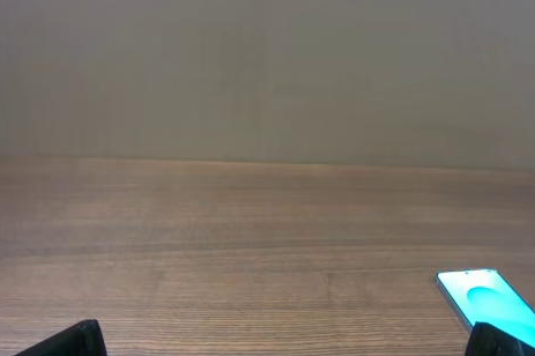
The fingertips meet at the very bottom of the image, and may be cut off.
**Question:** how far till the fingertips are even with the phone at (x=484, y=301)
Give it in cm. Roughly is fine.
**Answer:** The forward offset of the phone at (x=484, y=301) from the gripper's fingertips along the approach axis is 21 cm.

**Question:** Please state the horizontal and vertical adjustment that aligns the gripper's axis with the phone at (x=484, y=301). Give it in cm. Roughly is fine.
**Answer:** In the gripper's own frame, pointing the fingers straight at the phone at (x=484, y=301) calls for a shift of 18 cm right and 16 cm down.

